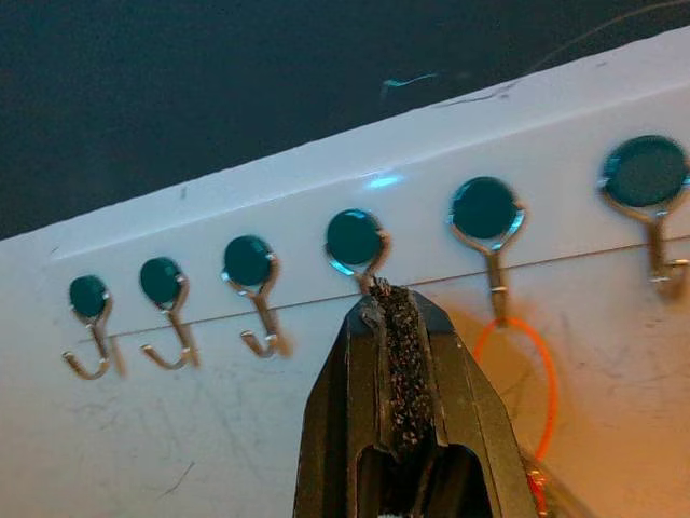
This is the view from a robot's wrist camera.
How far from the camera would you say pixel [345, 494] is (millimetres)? Around 62 millimetres.
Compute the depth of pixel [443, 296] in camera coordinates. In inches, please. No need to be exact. The depth is 5 inches.
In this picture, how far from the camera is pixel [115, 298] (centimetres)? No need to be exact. Somewhere near 19 centimetres.
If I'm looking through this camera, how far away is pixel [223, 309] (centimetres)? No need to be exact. Pixel [223, 309] sits about 17 centimetres away.
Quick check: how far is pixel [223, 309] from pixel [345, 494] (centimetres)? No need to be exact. Around 12 centimetres.
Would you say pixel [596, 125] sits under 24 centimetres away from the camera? yes
